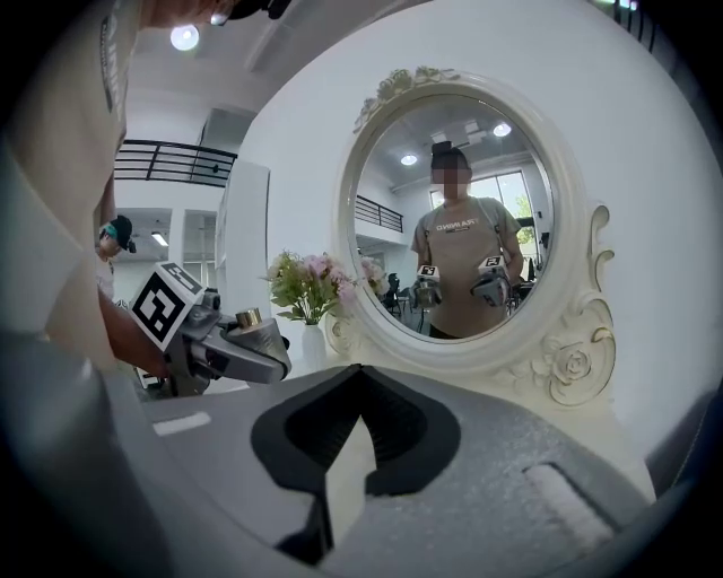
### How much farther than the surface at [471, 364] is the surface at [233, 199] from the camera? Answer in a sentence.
How much farther the surface at [233, 199] is than the surface at [471, 364] from the camera: 22.3 inches.

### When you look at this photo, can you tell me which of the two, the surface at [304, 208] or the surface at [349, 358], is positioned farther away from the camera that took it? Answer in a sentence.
Of the surface at [304, 208] and the surface at [349, 358], the one with the larger depth is the surface at [304, 208].

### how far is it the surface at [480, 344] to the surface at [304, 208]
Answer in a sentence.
Measured in 3D, the distance from the surface at [480, 344] to the surface at [304, 208] is 27.8 inches.

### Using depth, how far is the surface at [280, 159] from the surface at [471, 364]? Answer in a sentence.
The surface at [280, 159] and the surface at [471, 364] sit about 49.0 inches from each other.

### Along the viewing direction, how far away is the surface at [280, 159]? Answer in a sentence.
The surface at [280, 159] is at a depth of 32.3 inches.

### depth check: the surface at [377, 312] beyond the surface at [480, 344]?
Yes

